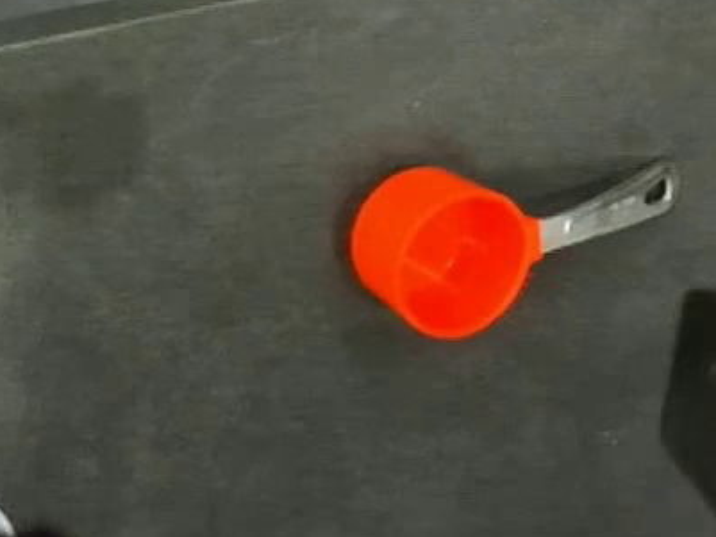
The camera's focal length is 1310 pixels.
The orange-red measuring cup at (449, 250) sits 18.3 in from the camera.
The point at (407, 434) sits 21.0 in from the camera.
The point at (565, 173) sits 19.7 in from the camera.
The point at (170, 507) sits 20.8 in from the camera.
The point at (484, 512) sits 21.9 in from the camera.
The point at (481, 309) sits 18.7 in from the camera.
